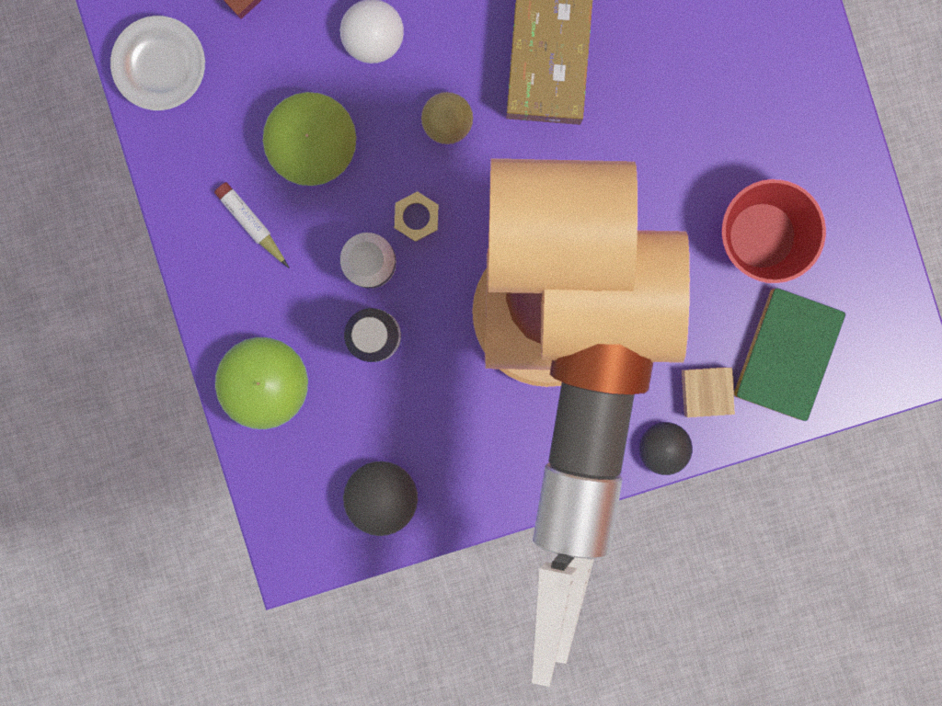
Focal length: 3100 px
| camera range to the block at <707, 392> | 2.75 m. |
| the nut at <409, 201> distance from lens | 2.77 m. |
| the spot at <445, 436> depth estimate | 2.80 m. |
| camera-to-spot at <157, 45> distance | 2.79 m. |
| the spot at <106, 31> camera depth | 2.79 m. |
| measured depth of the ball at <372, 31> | 2.74 m. |
